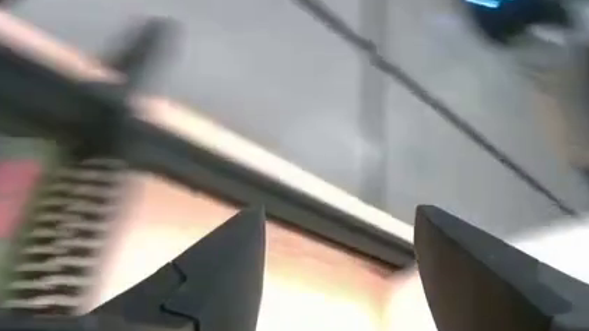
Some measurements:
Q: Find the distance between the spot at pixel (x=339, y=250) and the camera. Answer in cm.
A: I'd say 31.5 cm.
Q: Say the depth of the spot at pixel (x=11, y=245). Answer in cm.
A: About 17.9 cm.
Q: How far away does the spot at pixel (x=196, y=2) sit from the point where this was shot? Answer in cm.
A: 141.5 cm.
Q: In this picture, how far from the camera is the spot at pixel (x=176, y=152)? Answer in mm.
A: 241 mm.
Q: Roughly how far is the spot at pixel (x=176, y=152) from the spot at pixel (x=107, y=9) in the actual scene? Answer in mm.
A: About 1112 mm, straight-line.
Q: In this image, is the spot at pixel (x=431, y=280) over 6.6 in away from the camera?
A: no
